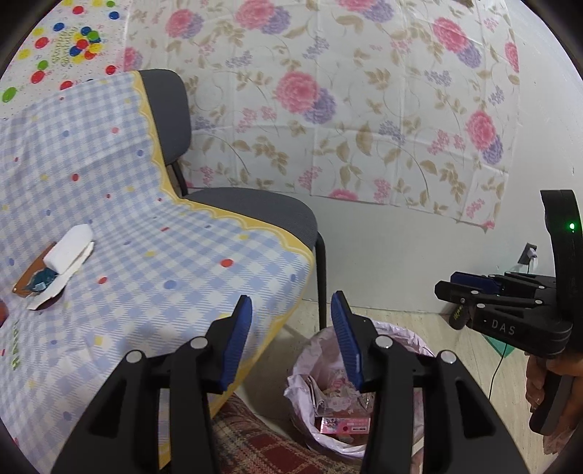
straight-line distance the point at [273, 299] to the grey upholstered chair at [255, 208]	18 centimeters
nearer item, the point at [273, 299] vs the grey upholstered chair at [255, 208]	the point at [273, 299]
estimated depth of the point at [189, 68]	44 centimeters
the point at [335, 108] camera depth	45 centimeters
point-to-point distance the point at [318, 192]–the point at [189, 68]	54 centimeters
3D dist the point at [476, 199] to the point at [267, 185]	62 centimeters
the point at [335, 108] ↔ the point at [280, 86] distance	15 centimeters
